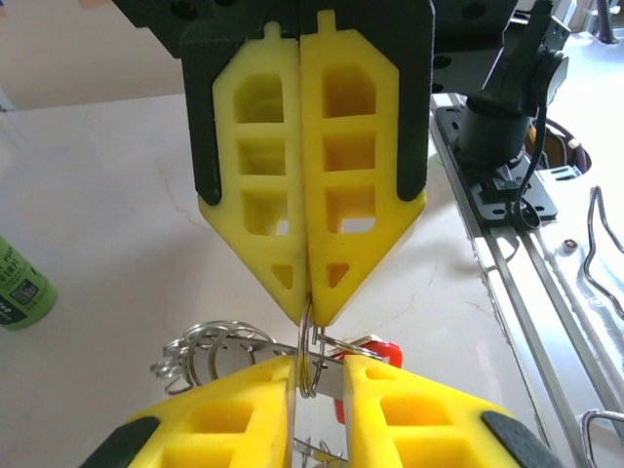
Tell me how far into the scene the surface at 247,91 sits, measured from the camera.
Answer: About 0.084 metres.
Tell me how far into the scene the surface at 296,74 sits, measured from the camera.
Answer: About 0.079 metres.
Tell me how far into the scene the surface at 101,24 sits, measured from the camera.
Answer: About 0.604 metres.
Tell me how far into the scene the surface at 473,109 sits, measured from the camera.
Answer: About 0.361 metres.
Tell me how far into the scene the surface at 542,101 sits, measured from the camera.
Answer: About 0.309 metres.
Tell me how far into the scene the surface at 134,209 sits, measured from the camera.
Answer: About 0.417 metres.
